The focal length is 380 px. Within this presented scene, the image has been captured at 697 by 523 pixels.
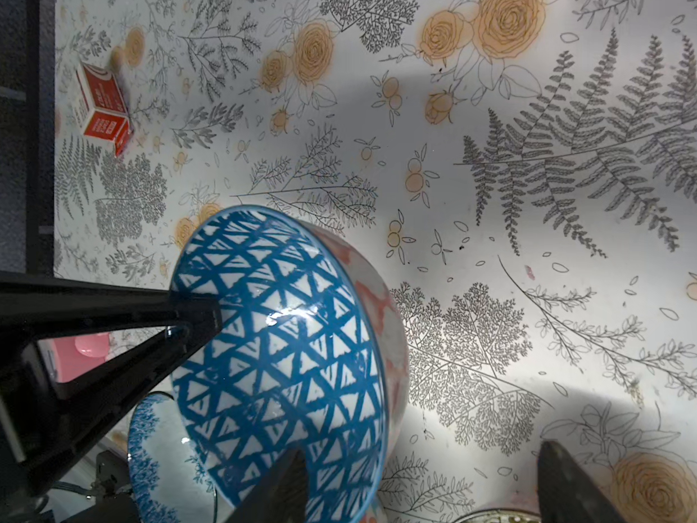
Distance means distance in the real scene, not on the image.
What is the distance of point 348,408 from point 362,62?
8.05 inches

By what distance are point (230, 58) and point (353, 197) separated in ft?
0.578

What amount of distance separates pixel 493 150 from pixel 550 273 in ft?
0.231

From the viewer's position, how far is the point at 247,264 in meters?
0.182

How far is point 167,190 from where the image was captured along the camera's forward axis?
0.411 meters

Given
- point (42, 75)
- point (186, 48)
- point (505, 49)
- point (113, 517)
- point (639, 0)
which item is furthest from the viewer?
point (42, 75)

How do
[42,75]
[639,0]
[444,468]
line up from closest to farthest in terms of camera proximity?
[639,0]
[444,468]
[42,75]

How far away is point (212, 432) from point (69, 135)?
51.2 cm

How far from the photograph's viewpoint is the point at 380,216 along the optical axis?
9.90 inches

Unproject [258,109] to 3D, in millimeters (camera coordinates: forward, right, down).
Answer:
(323, -70, -116)

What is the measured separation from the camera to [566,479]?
7.4 centimetres

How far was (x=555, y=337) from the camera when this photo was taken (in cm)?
18.4

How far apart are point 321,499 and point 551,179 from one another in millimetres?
173

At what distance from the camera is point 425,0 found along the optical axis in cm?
22.3

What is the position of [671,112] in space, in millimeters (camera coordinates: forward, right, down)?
(146, 147, -64)

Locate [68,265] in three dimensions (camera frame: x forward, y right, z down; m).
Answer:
(0.565, -0.352, 0.003)

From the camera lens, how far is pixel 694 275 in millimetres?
144

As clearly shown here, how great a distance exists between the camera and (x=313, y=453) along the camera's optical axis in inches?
6.83

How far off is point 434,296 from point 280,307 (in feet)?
0.304

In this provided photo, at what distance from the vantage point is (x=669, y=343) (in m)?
0.152

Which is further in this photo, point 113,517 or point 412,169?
point 113,517

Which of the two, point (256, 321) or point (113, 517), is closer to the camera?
point (256, 321)

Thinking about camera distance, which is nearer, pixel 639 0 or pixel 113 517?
pixel 639 0
